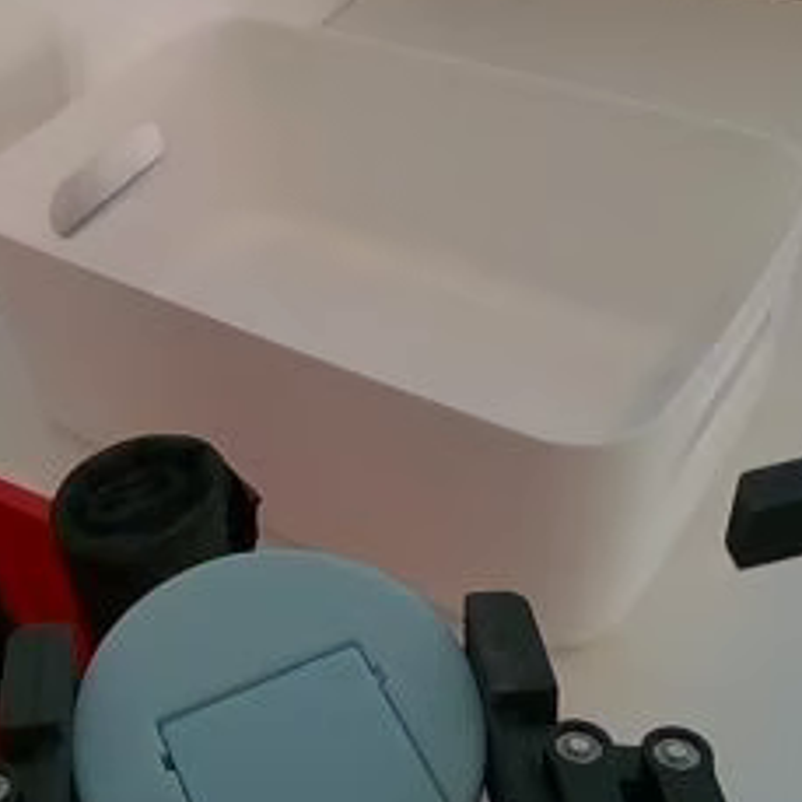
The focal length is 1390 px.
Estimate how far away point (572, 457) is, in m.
0.413
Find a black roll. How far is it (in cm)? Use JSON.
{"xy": [152, 509], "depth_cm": 34.8}
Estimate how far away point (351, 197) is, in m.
0.679
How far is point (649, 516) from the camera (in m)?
0.463
